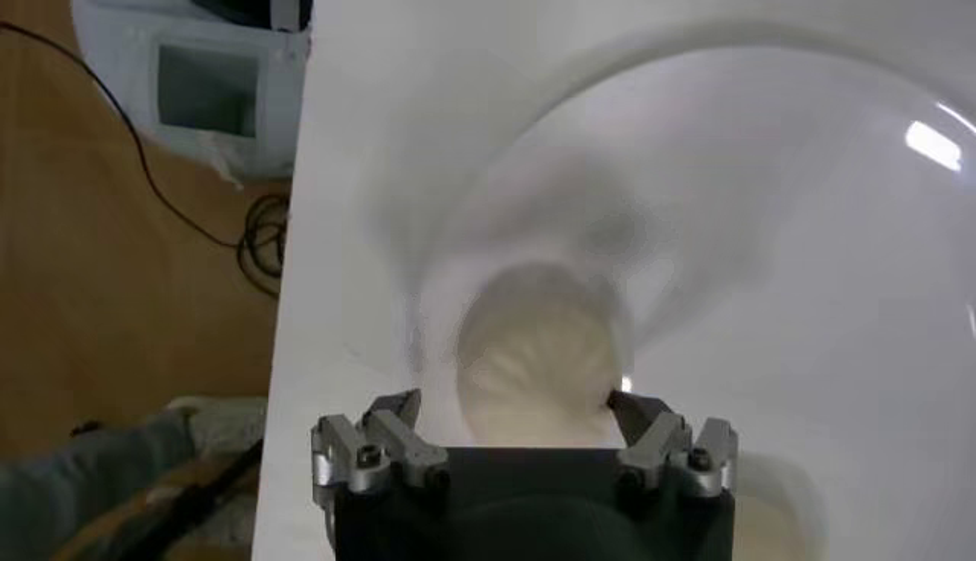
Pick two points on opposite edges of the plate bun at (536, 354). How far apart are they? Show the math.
Actual size ≈ 8.0 cm
Edge pixels: (455, 354), (622, 354)
Apparent size = 622 - 455 = 167 px
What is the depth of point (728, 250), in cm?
25.2
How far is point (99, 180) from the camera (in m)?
1.01
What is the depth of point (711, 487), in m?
0.14
